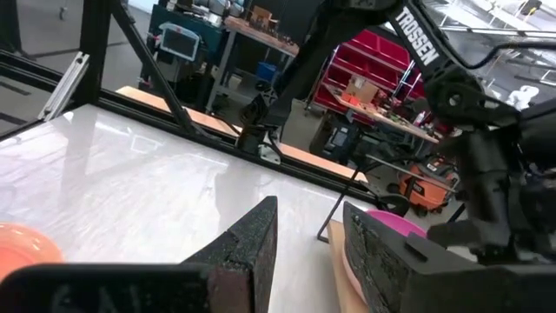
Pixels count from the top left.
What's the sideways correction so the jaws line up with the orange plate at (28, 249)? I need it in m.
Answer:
Left by 0.274 meters.
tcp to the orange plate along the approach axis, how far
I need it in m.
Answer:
Approximately 0.144 meters.
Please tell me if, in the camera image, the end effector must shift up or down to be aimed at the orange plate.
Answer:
Down.
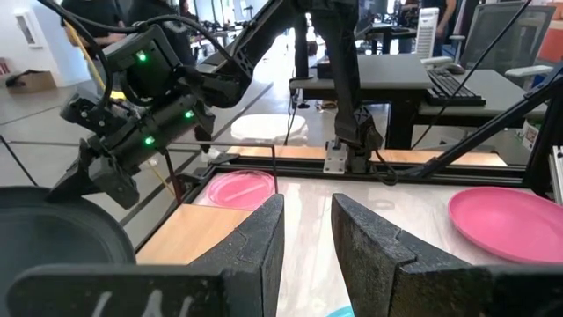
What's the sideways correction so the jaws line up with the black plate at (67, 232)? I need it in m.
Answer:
Left by 0.271 meters.
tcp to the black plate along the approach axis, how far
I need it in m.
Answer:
Approximately 0.191 meters.
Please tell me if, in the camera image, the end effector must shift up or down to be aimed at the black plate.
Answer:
Down.
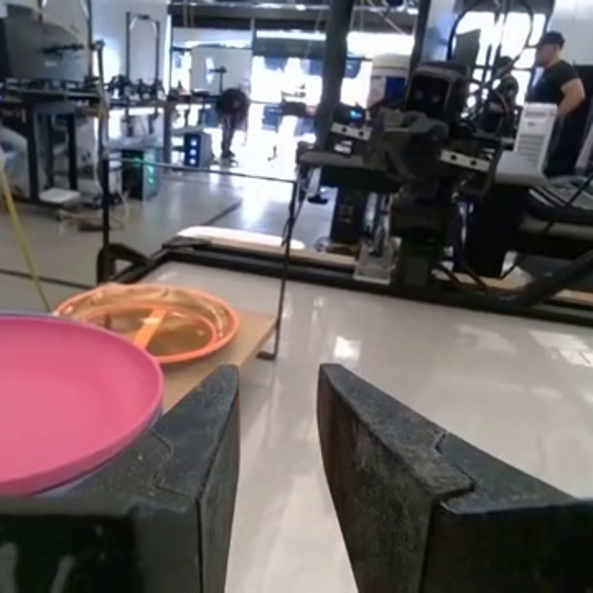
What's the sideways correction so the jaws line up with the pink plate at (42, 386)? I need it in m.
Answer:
Left by 0.135 meters.
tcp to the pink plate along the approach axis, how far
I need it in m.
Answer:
Approximately 0.211 meters.
